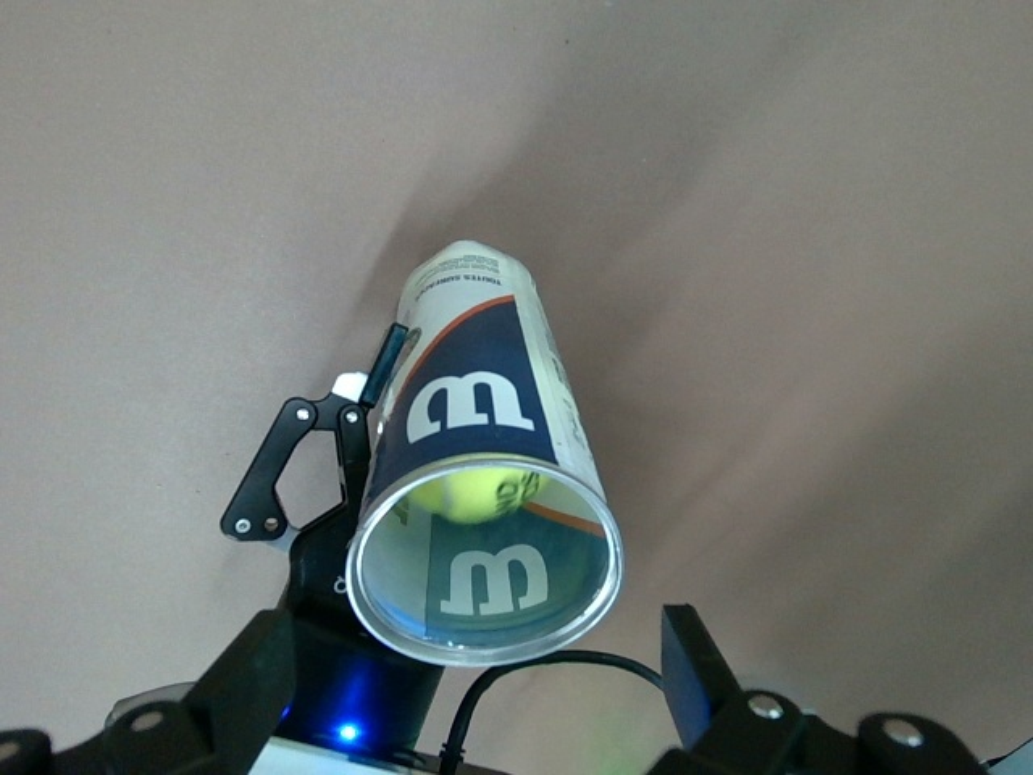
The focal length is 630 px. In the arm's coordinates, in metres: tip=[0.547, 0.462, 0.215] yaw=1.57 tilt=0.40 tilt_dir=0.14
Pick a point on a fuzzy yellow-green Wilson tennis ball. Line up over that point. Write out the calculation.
Fuzzy yellow-green Wilson tennis ball: pixel (472, 496)
Going straight down, the gripper lands at: (476, 493)
Error right in the picture: about -0.002 m
Error up in the picture: about -0.001 m
Picture right, in the arm's axes = (cos(yaw), sin(yaw)) = (cos(1.57), sin(1.57)) = (0.001, 1.000)
Picture up, in the arm's axes = (-sin(yaw), cos(yaw)) = (-1.000, 0.001)
Move = error right * picture right + error up * picture up = -0.002 * (0.001, 1.000) + (-0.001) * (-1.000, 0.001) = (0.001, -0.002) m
New position = tip + move = (0.547, 0.462) + (0.001, -0.002) = (0.548, 0.460) m
Length of the move = sqrt(0.001^2 + (-0.002)^2) = 0.002 m
Lined up to begin with (within 0.02 m)? 0.002 < 0.02, so yes
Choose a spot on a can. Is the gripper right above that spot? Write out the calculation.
Can: pixel (486, 556)
Going straight down, the gripper lands at: (476, 493)
Error right in the picture: about 0.002 m
Error up in the picture: about -0.017 m
Picture right, in the arm's axes = (cos(yaw), sin(yaw)) = (cos(1.57), sin(1.57)) = (0.001, 1.000)
Picture up, in the arm's axes = (-sin(yaw), cos(yaw)) = (-1.000, 0.001)
Move = error right * picture right + error up * picture up = 0.002 * (0.001, 1.000) + (-0.017) * (-1.000, 0.001) = (0.017, 0.002) m
New position = tip + move = (0.547, 0.462) + (0.017, 0.002) = (0.564, 0.464) m
Length of the move = sqrt(0.017^2 + 0.002^2) = 0.017 m
Lined up (within 0.02 m)? 0.017 < 0.02, so yes
